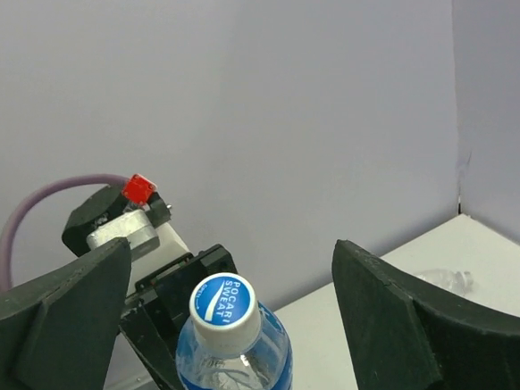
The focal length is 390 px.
Prompt: Is the blue label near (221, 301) narrow enough to go between the gripper's fingers at their full opening of 4 cm?
Response: yep

Prompt: In camera terms, the target is the blue label near (221, 301): what left/right, up/down and forward/back move should the bottle near (234, 361) make to get there? I need it in cm.
Response: left: 0.6 cm, up: 3.1 cm, back: 0.9 cm

